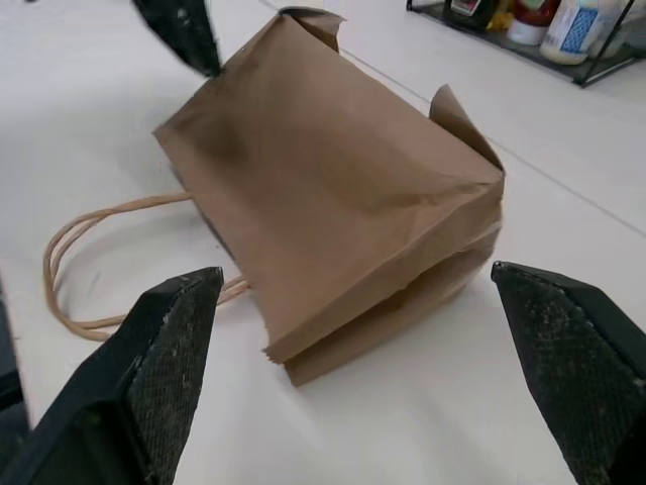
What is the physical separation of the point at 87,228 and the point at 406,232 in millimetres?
203

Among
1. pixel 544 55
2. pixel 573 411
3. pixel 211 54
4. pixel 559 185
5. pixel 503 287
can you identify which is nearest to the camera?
pixel 573 411

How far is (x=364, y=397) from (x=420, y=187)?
10.5cm

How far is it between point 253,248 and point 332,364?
79 millimetres

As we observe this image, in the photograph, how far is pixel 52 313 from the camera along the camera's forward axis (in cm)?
21.5

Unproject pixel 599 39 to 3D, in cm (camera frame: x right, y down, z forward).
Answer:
(35.6, -25.6, 50.1)

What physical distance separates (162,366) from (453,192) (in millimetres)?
140

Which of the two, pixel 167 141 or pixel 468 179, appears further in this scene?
pixel 167 141

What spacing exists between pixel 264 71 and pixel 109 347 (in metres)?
0.23

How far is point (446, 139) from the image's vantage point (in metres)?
0.18

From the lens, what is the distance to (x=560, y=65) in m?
0.52

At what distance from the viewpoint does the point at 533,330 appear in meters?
0.08

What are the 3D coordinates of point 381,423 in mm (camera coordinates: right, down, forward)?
(30, 86, 187)

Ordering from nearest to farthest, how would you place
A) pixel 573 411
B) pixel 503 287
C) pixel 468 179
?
pixel 573 411
pixel 503 287
pixel 468 179

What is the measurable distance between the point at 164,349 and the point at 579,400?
0.07 metres

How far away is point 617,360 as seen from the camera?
0.199 feet

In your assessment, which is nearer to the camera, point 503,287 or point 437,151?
point 503,287

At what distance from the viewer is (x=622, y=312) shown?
2.72 inches

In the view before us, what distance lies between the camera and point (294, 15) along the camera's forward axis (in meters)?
0.27

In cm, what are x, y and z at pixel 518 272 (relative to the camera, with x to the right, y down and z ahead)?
(4.7, 0.7, 9.2)

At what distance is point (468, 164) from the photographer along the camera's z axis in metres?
0.18

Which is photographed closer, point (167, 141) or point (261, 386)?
point (261, 386)

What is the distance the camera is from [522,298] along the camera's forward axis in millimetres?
89
